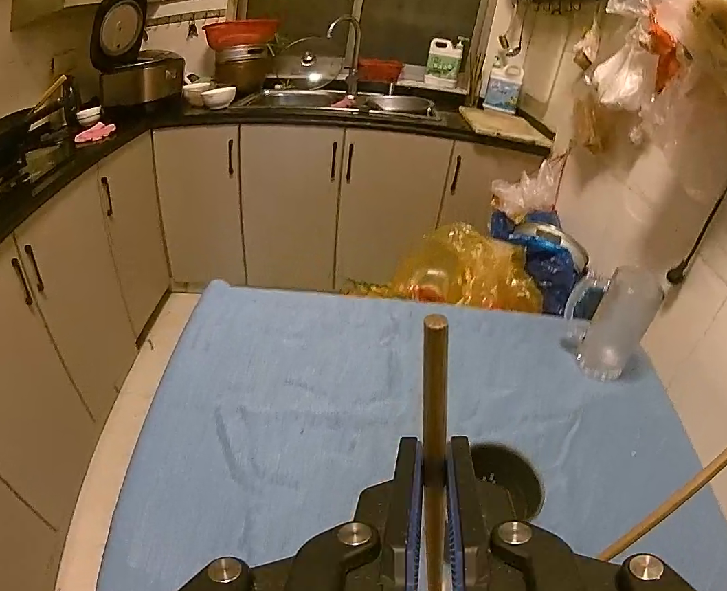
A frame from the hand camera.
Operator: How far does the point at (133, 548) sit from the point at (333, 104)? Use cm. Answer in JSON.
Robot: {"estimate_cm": 145.1}
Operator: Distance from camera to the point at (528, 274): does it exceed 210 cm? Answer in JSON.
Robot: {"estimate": false}
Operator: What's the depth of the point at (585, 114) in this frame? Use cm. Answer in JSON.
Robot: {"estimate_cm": 94.8}
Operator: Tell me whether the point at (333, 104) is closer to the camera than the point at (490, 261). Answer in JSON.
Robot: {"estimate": false}
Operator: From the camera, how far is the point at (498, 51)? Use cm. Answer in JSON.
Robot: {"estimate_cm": 154.0}
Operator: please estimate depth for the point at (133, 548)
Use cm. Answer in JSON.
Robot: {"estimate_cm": 30.2}
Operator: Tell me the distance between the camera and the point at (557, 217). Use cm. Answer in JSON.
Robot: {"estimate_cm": 119.6}
